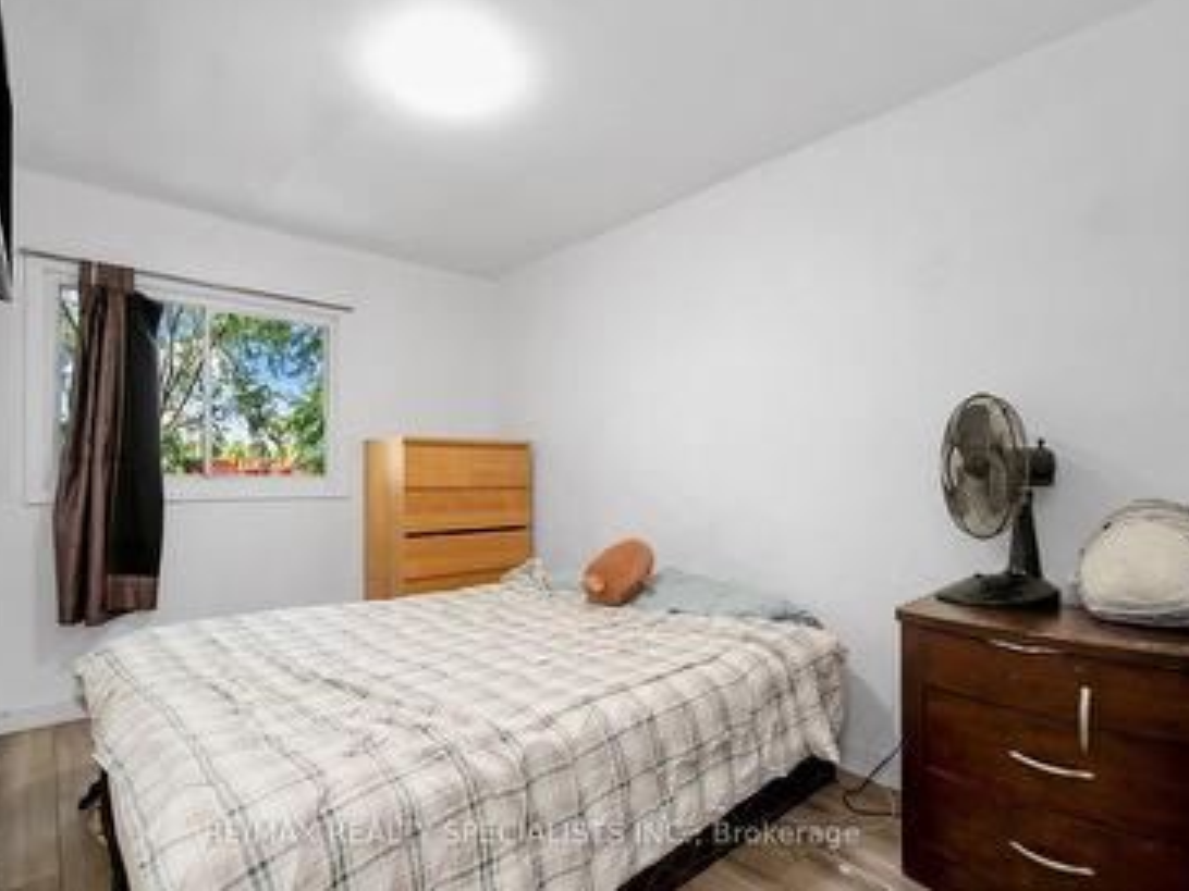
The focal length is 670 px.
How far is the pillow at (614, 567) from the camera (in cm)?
273.4
